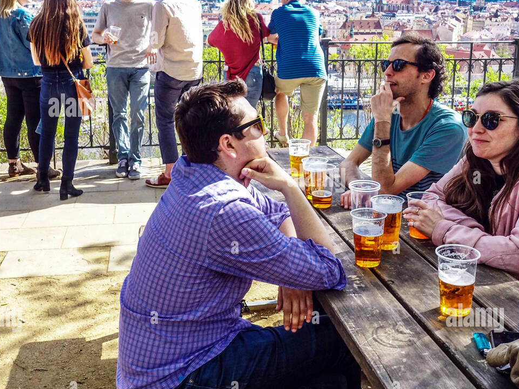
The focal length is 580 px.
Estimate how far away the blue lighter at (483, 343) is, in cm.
141.7
